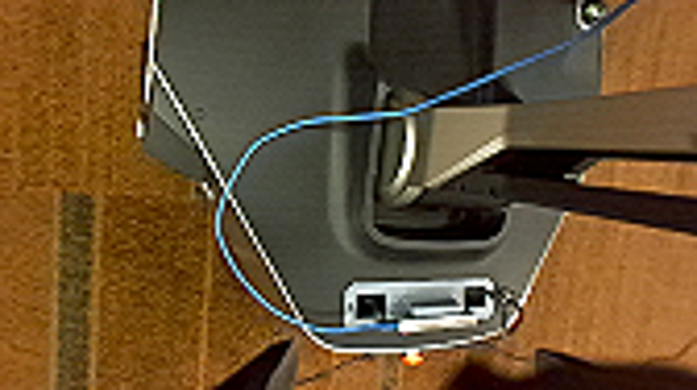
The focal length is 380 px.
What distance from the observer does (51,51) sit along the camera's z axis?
0.579 metres

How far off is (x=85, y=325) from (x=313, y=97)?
57.9 centimetres

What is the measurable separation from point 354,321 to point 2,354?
0.608m

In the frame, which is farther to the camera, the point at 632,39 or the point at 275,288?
the point at 632,39

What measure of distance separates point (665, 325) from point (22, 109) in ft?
5.815

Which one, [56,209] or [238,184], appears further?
[56,209]

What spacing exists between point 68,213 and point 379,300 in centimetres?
53.2

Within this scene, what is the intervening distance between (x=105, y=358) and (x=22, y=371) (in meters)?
0.119

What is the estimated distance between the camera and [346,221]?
42.0 centimetres

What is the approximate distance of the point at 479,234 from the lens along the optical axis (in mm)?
490

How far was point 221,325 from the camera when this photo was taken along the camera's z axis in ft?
2.370

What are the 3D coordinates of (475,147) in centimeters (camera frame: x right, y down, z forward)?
(10.4, -4.0, 31.0)

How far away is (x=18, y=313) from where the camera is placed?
0.609m

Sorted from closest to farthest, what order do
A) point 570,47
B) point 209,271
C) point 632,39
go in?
point 570,47
point 209,271
point 632,39

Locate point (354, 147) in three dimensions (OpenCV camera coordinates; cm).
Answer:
(0.7, -5.2, 40.7)

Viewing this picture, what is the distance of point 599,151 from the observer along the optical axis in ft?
0.772

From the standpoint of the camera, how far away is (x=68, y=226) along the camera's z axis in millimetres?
617

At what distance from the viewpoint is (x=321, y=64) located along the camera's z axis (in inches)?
16.25

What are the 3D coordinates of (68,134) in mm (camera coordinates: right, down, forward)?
(-447, -97, 600)

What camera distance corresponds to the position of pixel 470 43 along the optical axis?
0.534 metres

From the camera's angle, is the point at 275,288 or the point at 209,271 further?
the point at 209,271

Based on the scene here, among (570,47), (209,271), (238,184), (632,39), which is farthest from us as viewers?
(632,39)

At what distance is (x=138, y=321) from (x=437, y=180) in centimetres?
61.2
